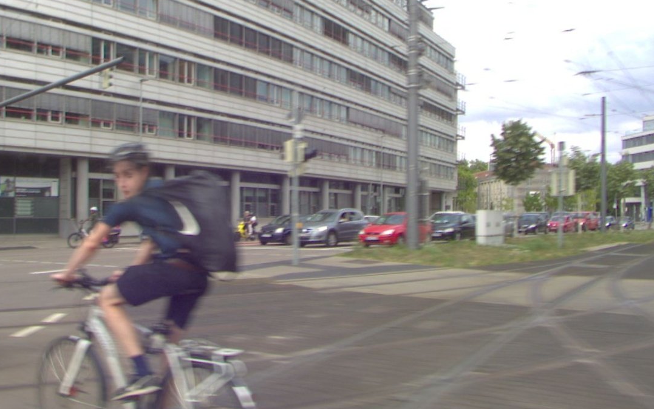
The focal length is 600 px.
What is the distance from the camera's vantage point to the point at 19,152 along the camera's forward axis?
92.3 ft

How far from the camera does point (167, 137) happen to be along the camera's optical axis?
34727 millimetres

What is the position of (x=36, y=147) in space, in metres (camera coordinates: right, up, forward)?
(-14.41, 2.74, 27.88)

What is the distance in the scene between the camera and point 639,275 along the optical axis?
674 inches

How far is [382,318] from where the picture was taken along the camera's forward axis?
29.7 ft

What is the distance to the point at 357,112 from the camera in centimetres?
5463

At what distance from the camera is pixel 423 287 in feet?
43.4

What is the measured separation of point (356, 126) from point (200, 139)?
19.8 meters

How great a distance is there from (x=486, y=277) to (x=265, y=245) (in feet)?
43.9

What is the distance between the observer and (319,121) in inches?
1914

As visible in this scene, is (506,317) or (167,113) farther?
(167,113)

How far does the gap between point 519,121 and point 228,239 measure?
29.7 meters

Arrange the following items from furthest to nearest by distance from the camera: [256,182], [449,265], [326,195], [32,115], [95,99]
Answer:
[326,195] → [256,182] → [32,115] → [95,99] → [449,265]

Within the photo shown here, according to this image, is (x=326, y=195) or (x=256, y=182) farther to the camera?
(x=326, y=195)

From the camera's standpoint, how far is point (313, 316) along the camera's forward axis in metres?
9.12

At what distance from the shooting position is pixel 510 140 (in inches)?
1184

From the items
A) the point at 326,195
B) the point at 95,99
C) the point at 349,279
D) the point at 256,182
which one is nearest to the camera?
the point at 349,279

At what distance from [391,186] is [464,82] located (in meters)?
28.1

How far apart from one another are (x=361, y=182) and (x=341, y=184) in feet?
6.21

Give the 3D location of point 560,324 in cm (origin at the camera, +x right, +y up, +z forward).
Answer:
(328, -165, 910)

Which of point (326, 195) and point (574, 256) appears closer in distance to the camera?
point (574, 256)

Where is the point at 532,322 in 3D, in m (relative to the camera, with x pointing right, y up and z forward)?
(2.95, -1.66, 9.26)

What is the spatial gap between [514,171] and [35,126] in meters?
23.6
